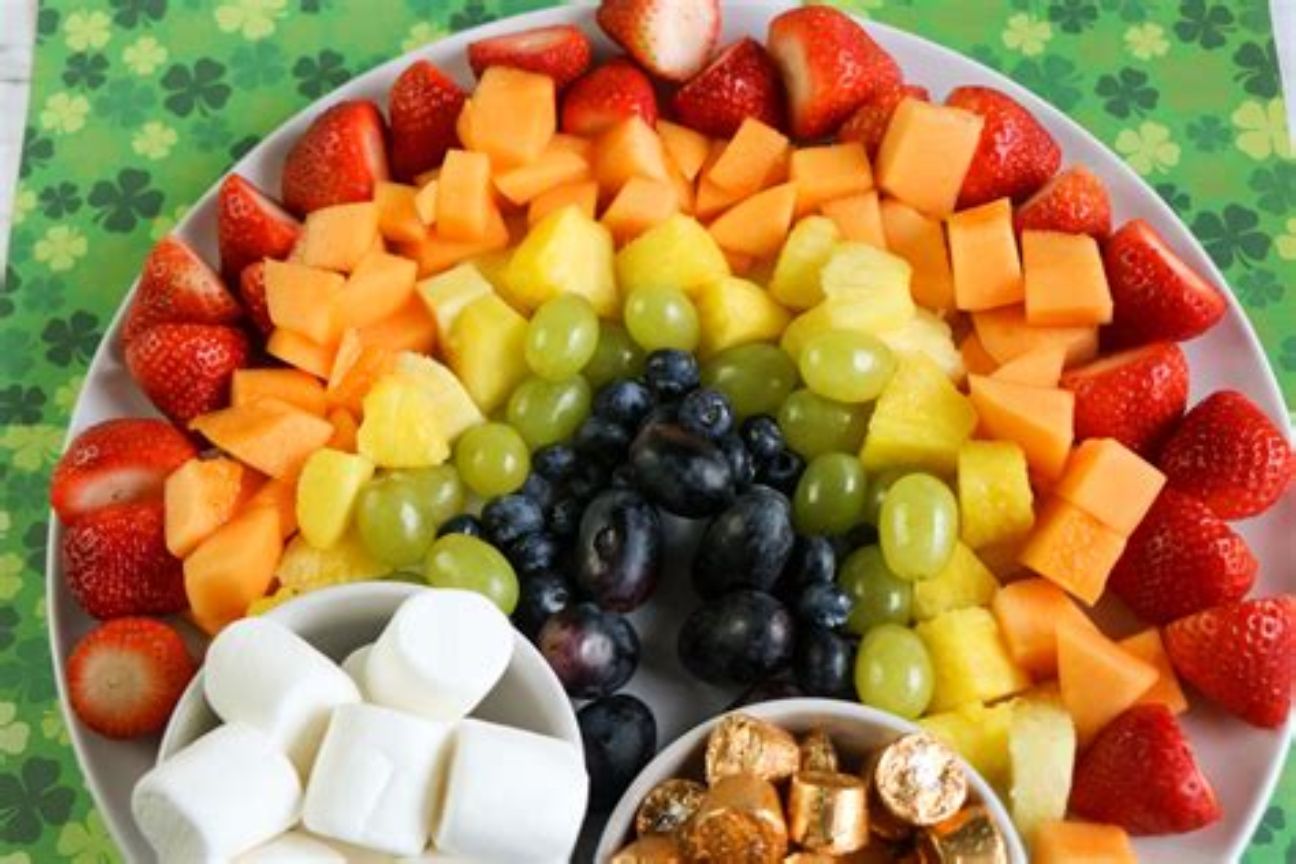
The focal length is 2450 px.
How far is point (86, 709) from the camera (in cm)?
59.9
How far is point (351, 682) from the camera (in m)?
0.553
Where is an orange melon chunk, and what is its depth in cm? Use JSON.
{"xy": [1097, 679], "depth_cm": 59.4}
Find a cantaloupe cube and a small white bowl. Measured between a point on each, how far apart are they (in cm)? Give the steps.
Cantaloupe cube: pixel (266, 436), depth ≈ 62.4 cm
Small white bowl: pixel (362, 627), depth ≈ 58.1 cm
Offset in the image plane ≈ 5.4 cm
Depth offset = 62.4 - 58.1 = 4.3 cm
Distance = sqrt(offset in the image plane^2 + depth offset^2) = sqrt(5.4^2 + 4.3^2) = 6.9 cm
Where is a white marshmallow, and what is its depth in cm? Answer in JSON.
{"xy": [274, 684], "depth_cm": 54.0}
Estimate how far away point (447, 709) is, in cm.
54.7
